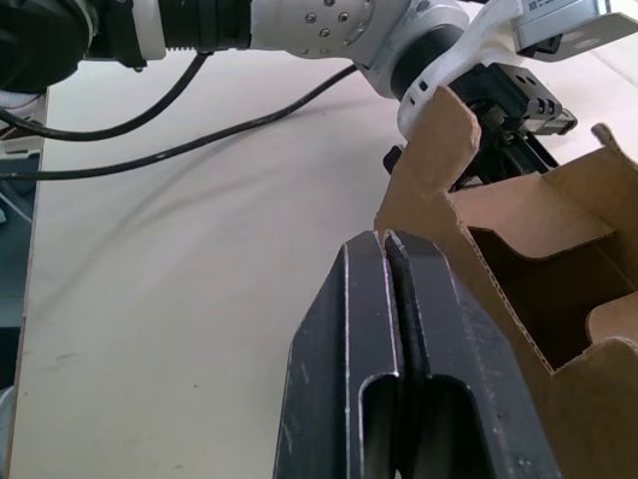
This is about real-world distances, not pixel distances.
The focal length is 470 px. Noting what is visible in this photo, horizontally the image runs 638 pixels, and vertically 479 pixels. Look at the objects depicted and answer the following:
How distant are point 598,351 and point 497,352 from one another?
31 millimetres

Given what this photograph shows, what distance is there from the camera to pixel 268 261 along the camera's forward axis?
24.1 centimetres

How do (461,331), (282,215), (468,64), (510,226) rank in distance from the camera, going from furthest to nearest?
(282,215)
(468,64)
(510,226)
(461,331)

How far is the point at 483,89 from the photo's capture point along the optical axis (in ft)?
0.637

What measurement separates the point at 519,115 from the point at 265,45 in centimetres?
11.9

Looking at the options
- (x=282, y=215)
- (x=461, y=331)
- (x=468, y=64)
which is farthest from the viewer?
(x=282, y=215)

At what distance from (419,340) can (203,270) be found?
0.192m

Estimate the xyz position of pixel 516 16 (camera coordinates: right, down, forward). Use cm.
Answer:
(7.6, -8.6, 17.6)

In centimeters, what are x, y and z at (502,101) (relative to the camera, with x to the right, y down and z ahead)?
(7.5, -5.6, 18.8)

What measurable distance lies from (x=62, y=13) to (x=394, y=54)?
0.472 ft

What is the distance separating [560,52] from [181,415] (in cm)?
21.2

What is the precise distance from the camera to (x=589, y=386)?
0.081 meters

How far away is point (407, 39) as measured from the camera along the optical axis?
0.226 meters

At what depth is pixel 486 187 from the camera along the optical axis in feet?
0.478

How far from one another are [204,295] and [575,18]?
19.3 centimetres

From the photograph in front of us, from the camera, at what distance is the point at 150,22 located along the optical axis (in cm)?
19.7

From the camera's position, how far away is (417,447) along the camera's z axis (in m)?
0.063

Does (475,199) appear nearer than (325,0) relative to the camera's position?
Yes

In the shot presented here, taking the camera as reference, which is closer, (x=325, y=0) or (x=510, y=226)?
(x=510, y=226)

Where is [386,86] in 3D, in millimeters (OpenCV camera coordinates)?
(36, -81, 246)

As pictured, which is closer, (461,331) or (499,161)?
(461,331)

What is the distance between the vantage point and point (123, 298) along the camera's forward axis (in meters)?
0.235

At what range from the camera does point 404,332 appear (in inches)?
2.60
